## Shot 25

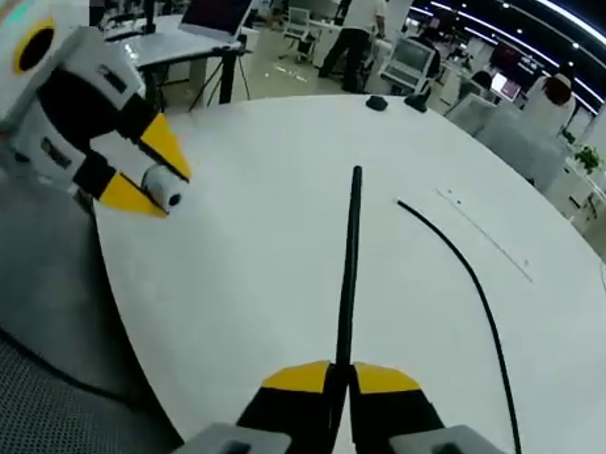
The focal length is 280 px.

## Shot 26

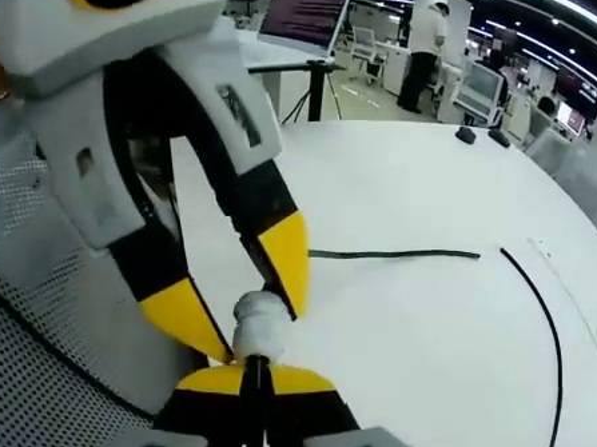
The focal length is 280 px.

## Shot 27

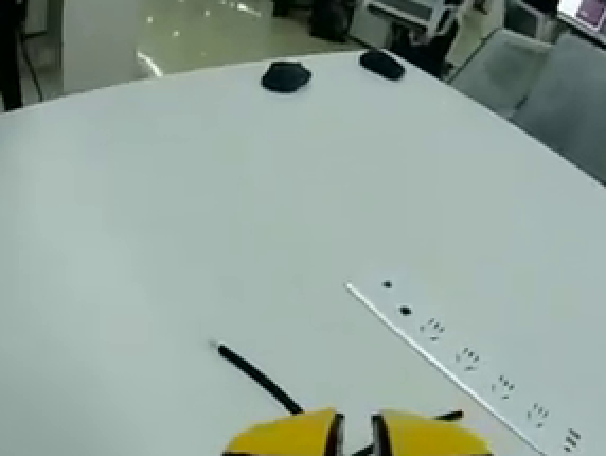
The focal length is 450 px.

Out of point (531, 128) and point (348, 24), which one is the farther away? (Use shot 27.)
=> point (348, 24)
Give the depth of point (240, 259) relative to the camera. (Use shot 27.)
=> 0.410 m
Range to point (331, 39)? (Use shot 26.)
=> 0.475 m
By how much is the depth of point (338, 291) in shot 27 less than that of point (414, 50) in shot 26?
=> 2.638 m
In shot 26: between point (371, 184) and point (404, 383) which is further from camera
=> point (371, 184)
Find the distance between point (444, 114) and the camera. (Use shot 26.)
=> 3.186 m
